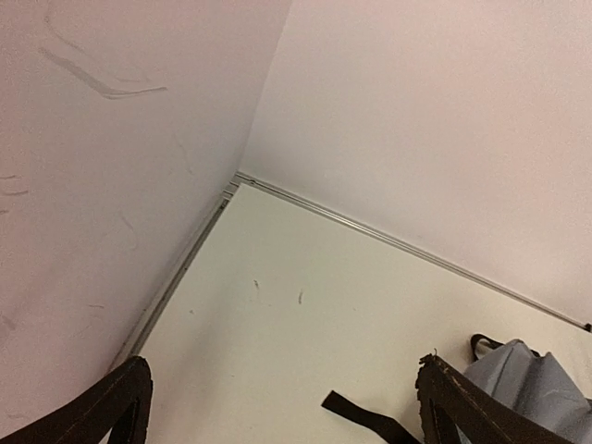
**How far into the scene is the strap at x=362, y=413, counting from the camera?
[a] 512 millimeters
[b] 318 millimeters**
b

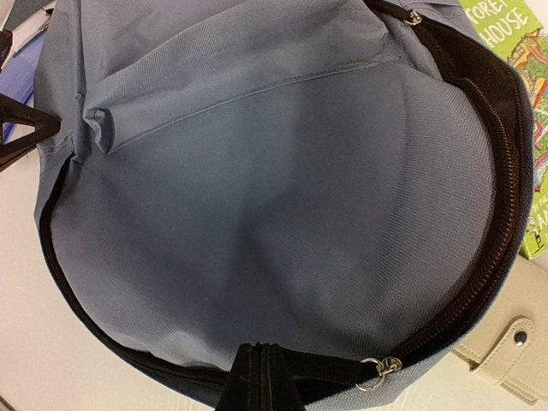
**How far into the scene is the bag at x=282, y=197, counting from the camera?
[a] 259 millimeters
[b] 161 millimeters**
b

